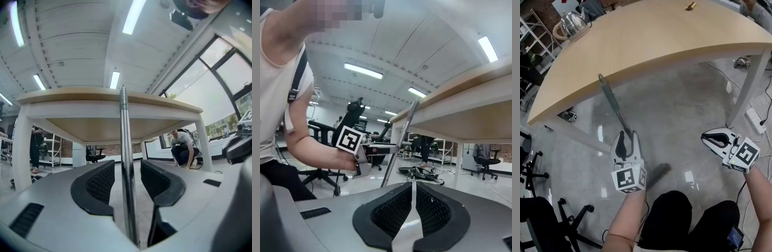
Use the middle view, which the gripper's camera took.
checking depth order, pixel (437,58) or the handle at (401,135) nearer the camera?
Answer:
Looking at pixel (437,58) and the handle at (401,135), what sits nearer the lens is the handle at (401,135).
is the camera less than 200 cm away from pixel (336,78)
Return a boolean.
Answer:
False
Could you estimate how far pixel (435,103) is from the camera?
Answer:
Relative to the camera, pixel (435,103) sits at a depth of 29.4 cm.
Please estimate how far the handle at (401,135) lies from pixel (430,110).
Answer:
The handle at (401,135) and pixel (430,110) sit about 14.3 cm from each other.
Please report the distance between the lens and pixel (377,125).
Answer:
The camera is separated from pixel (377,125) by 572.2 cm.
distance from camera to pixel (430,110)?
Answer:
The distance from the camera to pixel (430,110) is 32.1 cm.
